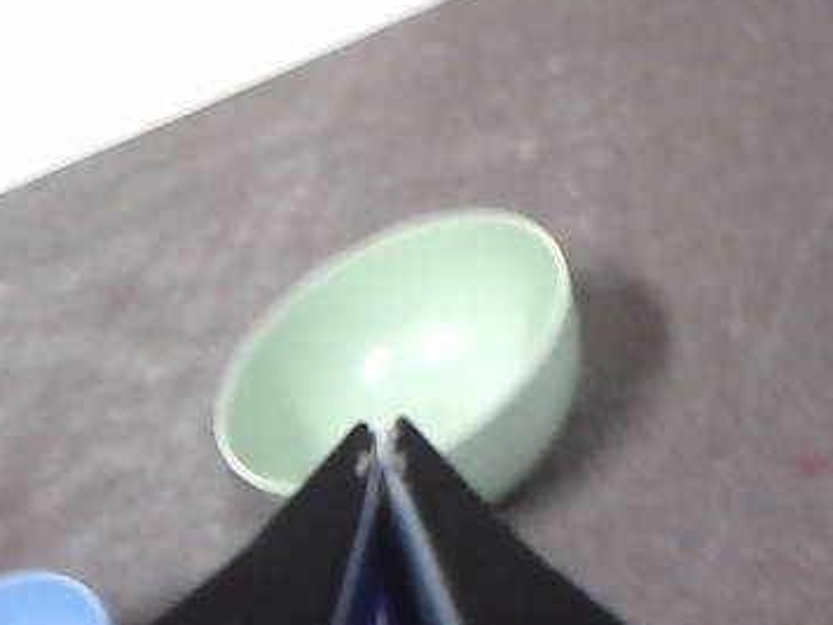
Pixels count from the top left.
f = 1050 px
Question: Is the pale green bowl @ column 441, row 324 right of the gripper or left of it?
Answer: Right, that's it.

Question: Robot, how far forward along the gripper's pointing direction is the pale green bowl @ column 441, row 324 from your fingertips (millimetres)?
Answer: Close to 263 mm.

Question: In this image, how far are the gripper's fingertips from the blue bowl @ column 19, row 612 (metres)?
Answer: The gap is 0.278 m.

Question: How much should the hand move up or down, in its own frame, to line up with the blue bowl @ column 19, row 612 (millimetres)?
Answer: Move the gripper 176 mm down.

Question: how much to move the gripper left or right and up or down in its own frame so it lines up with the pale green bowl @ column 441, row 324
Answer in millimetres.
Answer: You'd move 24 mm right and 108 mm down.

